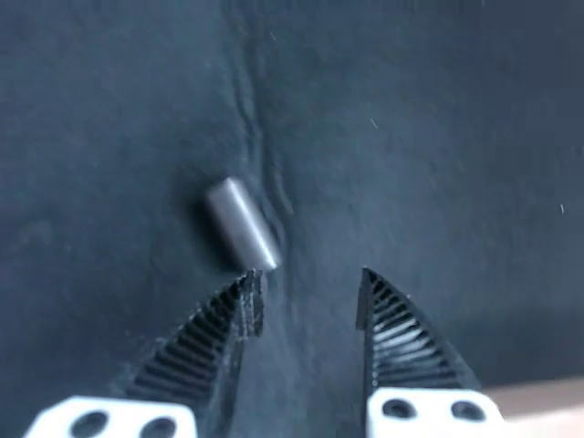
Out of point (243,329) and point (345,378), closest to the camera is point (243,329).
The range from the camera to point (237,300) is 115 millimetres.
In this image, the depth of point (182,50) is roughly 187 millimetres.
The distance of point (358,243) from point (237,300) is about 106 millimetres.
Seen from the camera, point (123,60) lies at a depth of 177 millimetres.
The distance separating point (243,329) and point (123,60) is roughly 129 millimetres.
